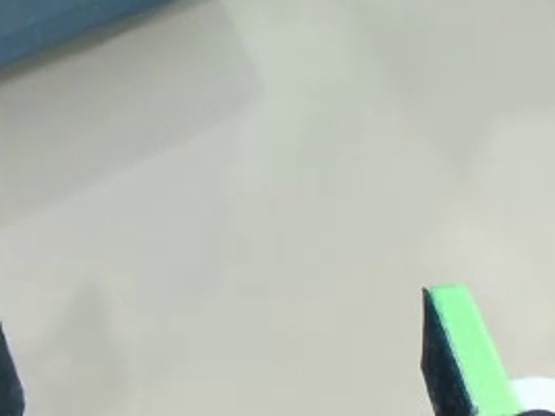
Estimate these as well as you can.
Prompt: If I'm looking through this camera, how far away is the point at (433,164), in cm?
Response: 49.5 cm

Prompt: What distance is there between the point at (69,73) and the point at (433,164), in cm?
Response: 24.4 cm

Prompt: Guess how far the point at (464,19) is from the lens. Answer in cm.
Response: 52.5 cm

